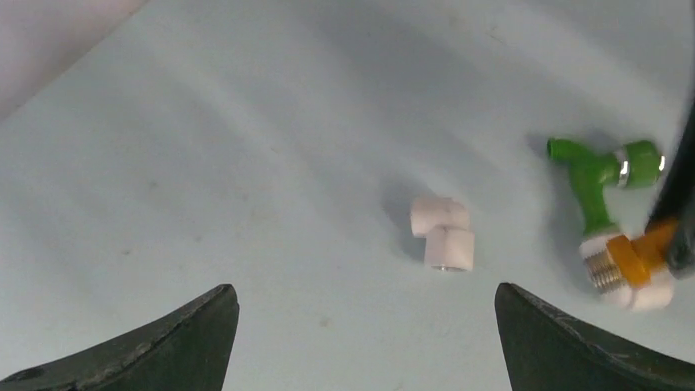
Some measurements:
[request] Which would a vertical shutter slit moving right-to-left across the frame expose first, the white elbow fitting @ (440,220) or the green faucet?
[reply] the green faucet
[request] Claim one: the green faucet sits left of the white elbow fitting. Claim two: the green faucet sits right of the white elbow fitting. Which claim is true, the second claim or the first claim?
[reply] the second claim
